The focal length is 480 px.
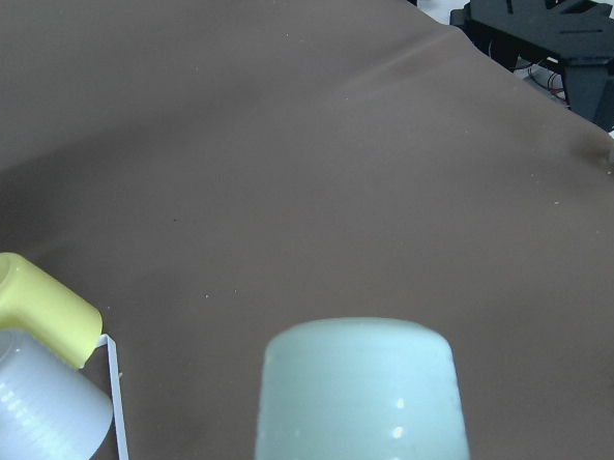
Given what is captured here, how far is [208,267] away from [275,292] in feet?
0.28

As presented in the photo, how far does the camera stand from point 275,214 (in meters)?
0.55

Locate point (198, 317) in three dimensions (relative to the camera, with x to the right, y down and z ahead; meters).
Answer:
(-0.107, 0.086, 0.473)

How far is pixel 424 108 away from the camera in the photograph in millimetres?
627

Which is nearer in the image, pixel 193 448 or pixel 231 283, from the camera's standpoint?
pixel 193 448

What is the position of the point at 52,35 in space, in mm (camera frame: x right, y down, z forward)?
(-510, -389, 966)

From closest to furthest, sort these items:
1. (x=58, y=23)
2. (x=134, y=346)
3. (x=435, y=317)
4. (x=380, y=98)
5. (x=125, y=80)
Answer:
(x=435, y=317), (x=134, y=346), (x=380, y=98), (x=125, y=80), (x=58, y=23)

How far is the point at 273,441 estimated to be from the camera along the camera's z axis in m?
0.12

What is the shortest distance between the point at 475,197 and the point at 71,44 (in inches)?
32.34

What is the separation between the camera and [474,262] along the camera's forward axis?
46.2cm

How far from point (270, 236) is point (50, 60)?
65.4 centimetres

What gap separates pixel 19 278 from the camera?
32.1 centimetres

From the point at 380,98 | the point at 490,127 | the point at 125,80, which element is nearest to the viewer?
the point at 490,127

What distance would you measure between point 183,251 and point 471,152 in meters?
0.35

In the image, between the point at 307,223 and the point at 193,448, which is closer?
the point at 193,448

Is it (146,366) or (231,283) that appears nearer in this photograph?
(146,366)

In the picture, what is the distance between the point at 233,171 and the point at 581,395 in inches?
17.30

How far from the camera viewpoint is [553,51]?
2.066 feet

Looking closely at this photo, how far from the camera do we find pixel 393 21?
0.79m

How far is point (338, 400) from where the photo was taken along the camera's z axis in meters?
0.11

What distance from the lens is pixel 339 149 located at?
603mm

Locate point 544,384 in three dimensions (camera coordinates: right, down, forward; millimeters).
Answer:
(189, 123, 377)

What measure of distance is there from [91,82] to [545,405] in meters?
0.81
